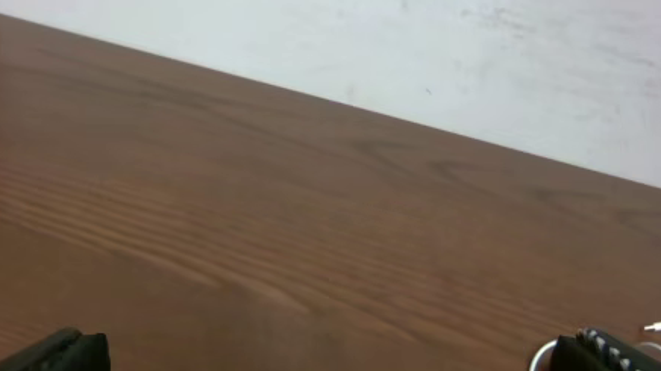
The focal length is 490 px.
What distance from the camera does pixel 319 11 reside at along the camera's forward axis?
0.558 m

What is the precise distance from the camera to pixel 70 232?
0.335 m

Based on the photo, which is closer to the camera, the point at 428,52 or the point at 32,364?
the point at 32,364

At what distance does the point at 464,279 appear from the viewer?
1.246ft

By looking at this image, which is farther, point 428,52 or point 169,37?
point 169,37

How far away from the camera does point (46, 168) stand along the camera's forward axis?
38.5cm

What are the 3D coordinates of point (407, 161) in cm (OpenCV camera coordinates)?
(8.1, -2.6, 51.9)

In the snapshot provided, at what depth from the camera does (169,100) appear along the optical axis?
52.3cm

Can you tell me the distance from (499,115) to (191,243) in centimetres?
40.0

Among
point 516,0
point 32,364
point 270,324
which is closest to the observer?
point 32,364

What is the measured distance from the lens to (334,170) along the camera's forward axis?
0.473 metres

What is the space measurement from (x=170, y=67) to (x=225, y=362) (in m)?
0.422

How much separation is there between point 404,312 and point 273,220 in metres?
0.125

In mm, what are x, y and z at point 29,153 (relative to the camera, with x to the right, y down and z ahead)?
(-244, -26, 398)

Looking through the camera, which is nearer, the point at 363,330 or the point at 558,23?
the point at 363,330

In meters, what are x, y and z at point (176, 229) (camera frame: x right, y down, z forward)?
(-0.112, 0.032, 0.360)

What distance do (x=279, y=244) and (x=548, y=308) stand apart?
0.684ft

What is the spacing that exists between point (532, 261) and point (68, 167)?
391mm

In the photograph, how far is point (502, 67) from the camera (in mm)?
557

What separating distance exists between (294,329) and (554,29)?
16.99 inches

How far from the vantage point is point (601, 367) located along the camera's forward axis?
8.6 centimetres

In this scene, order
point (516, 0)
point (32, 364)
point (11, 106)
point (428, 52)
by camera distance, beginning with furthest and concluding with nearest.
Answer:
point (428, 52) → point (516, 0) → point (11, 106) → point (32, 364)

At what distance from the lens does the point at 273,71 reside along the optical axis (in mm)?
603
